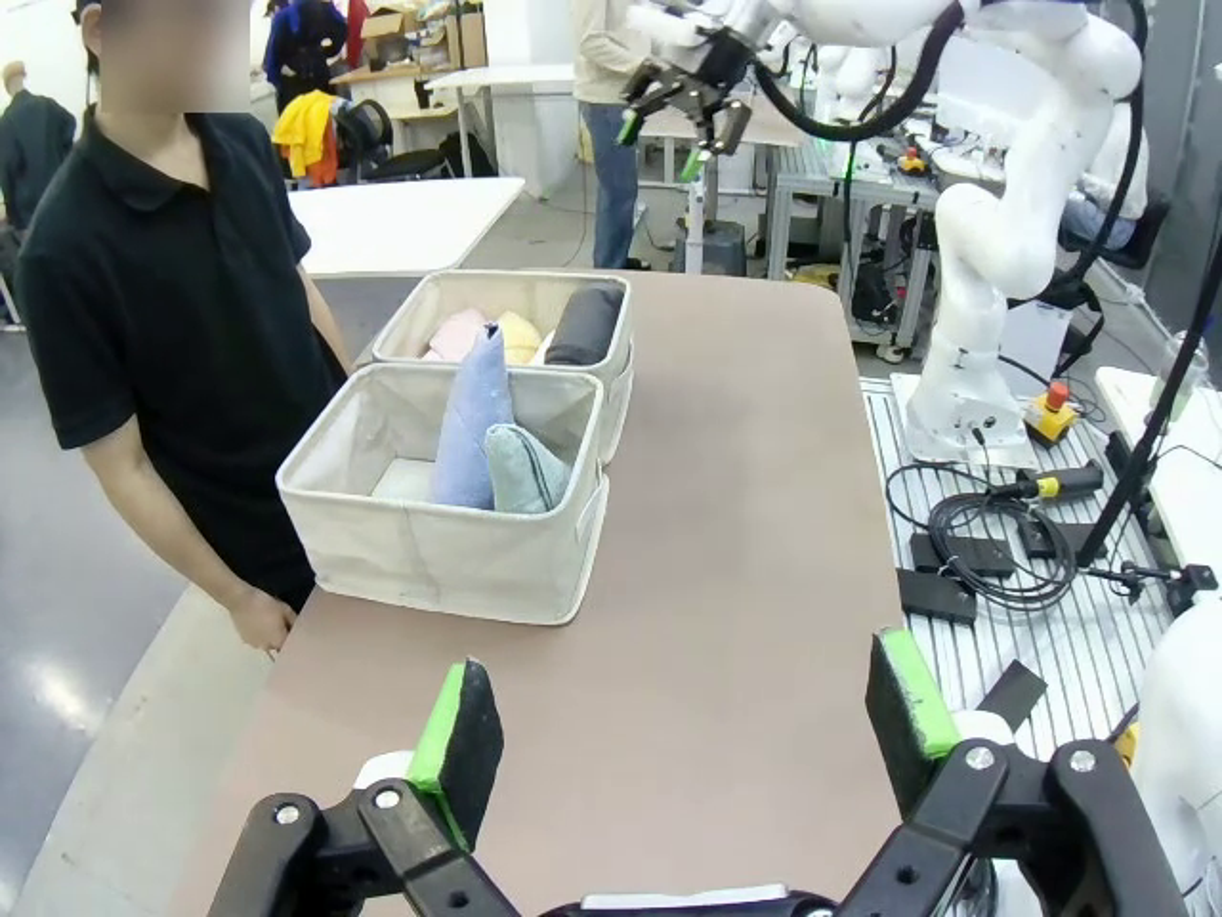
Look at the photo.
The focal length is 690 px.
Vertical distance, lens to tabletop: 53.6 centimeters
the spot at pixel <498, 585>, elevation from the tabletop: 5.4 centimeters
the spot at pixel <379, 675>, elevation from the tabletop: 0.0 centimeters
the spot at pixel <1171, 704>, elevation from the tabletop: 19.2 centimeters
